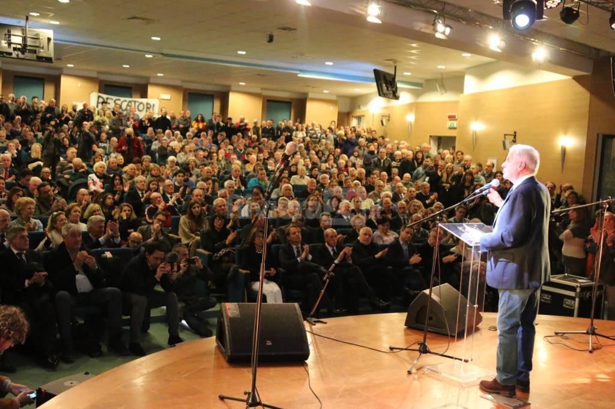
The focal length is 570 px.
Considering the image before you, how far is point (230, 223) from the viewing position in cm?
591

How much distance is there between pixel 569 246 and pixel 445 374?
4.02 meters

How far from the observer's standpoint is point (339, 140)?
14.8 meters

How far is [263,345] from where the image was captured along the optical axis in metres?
3.26

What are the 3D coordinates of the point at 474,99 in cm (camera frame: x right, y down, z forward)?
(359, -226, 1228)

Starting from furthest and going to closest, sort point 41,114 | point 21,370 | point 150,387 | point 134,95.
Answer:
1. point 134,95
2. point 41,114
3. point 21,370
4. point 150,387

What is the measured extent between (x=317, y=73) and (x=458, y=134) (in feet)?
15.2

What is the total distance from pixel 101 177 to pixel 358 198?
349 centimetres

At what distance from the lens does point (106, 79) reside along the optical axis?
17.8 m

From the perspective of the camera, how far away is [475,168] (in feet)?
33.9

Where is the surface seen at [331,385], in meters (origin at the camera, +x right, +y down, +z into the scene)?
(0.13, 0.96, 3.03)

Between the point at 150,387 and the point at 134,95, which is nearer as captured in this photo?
the point at 150,387

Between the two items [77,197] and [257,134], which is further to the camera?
[257,134]

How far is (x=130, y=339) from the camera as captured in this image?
4.54m

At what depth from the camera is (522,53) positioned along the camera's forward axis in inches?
345

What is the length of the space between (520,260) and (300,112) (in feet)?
61.1

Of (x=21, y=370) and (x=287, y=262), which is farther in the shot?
(x=287, y=262)

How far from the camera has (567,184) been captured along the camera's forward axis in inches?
379

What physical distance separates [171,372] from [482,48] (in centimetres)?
704

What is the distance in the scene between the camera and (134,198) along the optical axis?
6.81 metres

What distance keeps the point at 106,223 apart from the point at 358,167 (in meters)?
6.76

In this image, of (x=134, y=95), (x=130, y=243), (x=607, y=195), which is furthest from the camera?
(x=134, y=95)

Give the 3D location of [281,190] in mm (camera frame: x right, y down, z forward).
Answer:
(-370, -200, 8078)
